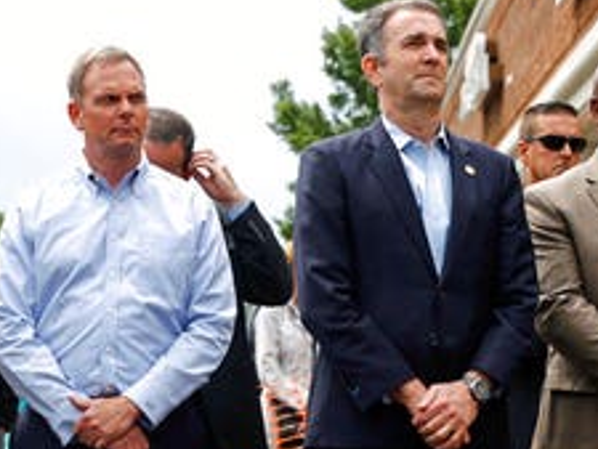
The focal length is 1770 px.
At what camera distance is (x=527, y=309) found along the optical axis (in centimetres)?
511

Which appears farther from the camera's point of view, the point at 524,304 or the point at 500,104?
the point at 500,104

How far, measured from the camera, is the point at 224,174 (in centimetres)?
558

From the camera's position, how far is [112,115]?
5152 mm

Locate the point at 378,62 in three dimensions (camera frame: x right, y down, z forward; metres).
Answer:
(0.24, -0.48, 5.24)

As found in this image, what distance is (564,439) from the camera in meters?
5.34

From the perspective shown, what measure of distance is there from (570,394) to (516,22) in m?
15.9

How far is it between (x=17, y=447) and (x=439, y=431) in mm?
1225

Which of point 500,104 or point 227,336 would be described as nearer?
point 227,336

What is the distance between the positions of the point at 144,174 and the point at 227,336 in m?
0.56

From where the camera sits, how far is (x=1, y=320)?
5.07 m

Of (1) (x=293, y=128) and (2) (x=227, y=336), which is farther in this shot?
(1) (x=293, y=128)

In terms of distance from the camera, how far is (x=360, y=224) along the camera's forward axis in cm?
503

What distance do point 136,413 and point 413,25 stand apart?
4.49 ft

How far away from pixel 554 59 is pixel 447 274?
40.9 feet

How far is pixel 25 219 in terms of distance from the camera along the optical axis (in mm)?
5182

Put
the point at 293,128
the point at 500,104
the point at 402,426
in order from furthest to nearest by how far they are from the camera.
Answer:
1. the point at 293,128
2. the point at 500,104
3. the point at 402,426

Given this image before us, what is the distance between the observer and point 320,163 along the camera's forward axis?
5115 millimetres

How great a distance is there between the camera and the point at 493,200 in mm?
5142

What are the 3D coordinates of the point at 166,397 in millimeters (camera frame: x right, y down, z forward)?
(-363, 475, 4909)

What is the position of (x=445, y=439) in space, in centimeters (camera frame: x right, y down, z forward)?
(40, 59, 480)

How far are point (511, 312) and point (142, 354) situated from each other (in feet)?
3.47

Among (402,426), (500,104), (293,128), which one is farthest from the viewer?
(293,128)
